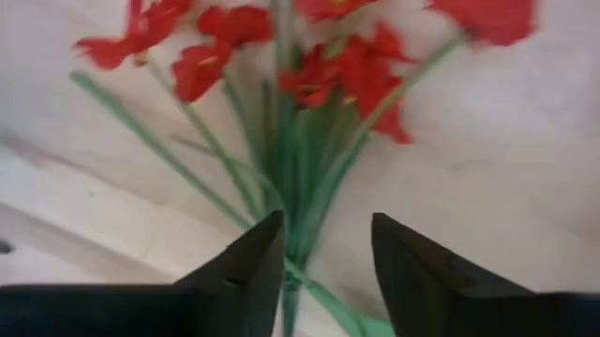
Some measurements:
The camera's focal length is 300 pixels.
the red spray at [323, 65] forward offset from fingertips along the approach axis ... 0.05 metres
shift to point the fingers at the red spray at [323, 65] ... 0.00 metres to the left and 0.05 metres up
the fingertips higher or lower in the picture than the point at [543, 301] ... higher
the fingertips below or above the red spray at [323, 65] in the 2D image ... below
